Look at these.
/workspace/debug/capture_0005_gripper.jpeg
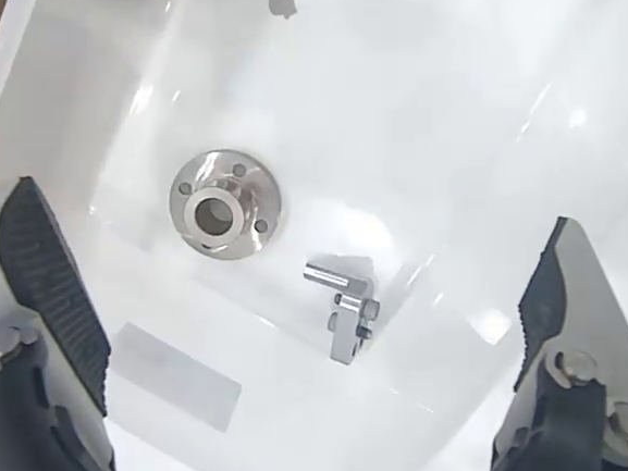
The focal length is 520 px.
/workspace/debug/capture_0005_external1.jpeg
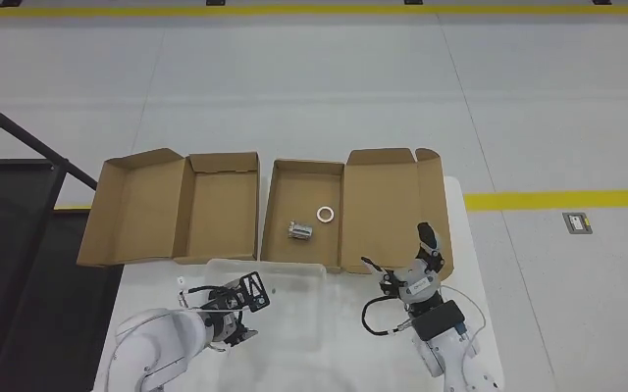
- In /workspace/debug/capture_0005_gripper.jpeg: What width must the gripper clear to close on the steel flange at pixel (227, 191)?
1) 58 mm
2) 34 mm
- 1
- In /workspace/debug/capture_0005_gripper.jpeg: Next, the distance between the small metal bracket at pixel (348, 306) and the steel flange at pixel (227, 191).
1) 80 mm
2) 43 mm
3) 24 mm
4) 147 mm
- 1
